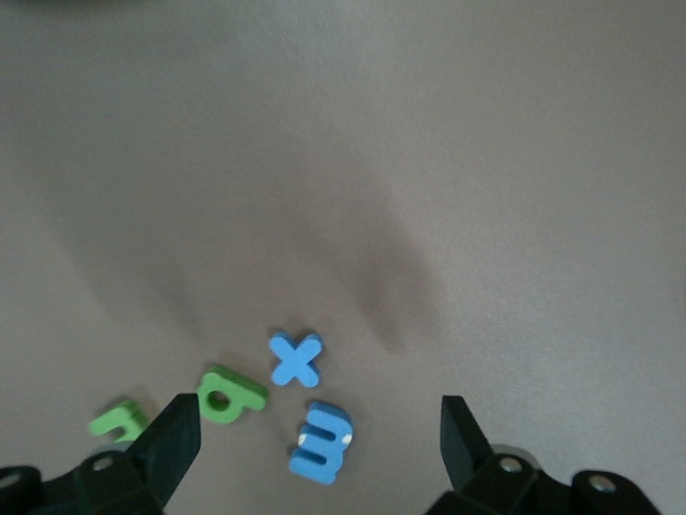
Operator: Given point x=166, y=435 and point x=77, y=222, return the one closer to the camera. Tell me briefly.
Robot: Closer: point x=166, y=435
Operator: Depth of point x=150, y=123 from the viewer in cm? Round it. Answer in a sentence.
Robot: It's roughly 19 cm from the lens.
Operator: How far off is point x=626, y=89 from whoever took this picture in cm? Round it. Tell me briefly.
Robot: Roughly 17 cm from the viewpoint.
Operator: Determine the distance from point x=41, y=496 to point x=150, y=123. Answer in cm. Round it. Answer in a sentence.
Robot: That's roughly 15 cm.
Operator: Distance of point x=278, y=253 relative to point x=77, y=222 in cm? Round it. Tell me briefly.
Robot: Best guess: 10 cm.
